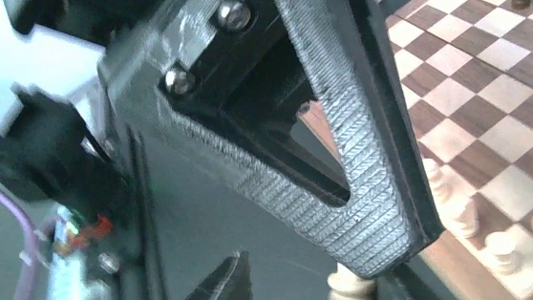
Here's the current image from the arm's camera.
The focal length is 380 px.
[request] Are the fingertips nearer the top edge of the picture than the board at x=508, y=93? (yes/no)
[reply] no
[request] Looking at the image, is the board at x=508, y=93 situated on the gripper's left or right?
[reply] right
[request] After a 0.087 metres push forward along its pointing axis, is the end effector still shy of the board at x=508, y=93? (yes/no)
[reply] yes
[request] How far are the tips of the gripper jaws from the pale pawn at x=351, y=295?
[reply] 1.2 centimetres
